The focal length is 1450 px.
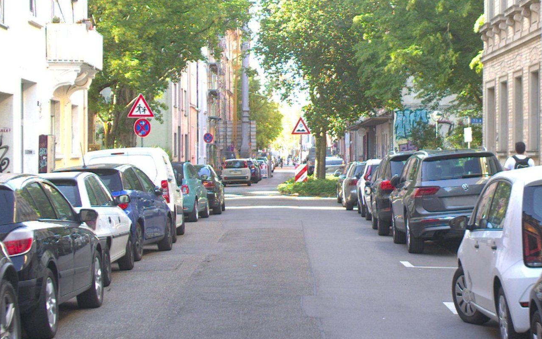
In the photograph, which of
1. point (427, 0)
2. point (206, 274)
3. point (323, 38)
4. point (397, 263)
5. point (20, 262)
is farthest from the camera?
point (323, 38)

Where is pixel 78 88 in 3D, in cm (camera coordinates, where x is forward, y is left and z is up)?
(4120, 546, 228)

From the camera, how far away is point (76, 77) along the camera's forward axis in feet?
125

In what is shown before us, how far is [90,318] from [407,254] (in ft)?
30.4

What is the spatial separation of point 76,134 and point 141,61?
7113mm

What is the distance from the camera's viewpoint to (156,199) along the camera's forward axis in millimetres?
22092

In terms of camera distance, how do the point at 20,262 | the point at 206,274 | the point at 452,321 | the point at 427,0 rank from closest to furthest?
the point at 20,262, the point at 452,321, the point at 206,274, the point at 427,0

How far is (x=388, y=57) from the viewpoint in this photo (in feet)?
178

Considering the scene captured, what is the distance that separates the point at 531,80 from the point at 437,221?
44.6 ft

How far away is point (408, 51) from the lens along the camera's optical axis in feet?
145

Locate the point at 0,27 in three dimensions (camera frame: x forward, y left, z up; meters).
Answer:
(30.39, 5.66, 2.95)

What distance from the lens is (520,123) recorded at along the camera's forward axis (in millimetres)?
38001

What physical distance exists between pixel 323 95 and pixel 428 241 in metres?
41.0

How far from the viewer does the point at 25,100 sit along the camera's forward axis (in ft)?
110

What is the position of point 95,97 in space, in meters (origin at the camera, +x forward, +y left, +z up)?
(44.50, 5.40, 2.19)

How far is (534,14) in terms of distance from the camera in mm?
34327

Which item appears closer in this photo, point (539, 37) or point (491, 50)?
point (539, 37)

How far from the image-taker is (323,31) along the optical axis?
193ft

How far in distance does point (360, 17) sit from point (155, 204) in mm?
37086

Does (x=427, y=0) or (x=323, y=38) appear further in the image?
(x=323, y=38)

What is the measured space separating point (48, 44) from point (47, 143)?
2.48 meters

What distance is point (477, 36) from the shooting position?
47.5m

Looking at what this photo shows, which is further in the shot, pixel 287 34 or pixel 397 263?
pixel 287 34
